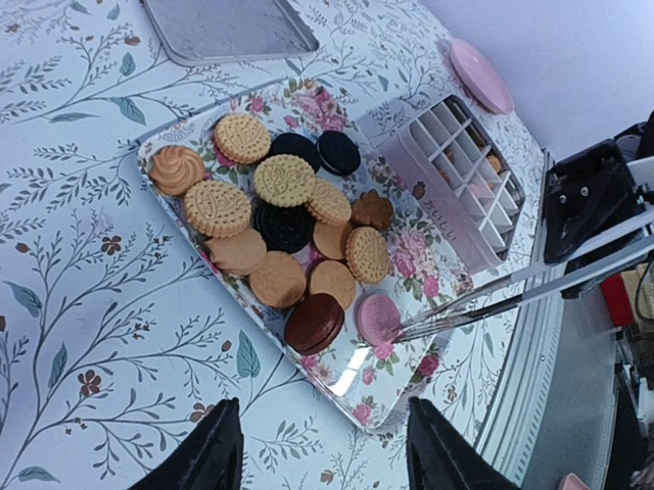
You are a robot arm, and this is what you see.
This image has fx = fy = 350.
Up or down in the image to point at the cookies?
up

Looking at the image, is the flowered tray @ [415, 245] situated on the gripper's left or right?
right

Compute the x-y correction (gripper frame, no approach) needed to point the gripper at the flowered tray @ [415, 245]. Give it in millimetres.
91 mm to the right; 66 mm down

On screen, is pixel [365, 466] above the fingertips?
no

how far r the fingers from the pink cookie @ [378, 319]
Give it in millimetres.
about 198 mm

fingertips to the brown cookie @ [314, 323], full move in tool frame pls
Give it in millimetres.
7 mm to the left; 54 mm down; 112 mm forward

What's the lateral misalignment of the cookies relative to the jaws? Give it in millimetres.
31 mm to the left

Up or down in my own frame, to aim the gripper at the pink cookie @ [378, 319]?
down

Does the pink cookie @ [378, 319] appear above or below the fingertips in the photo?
above

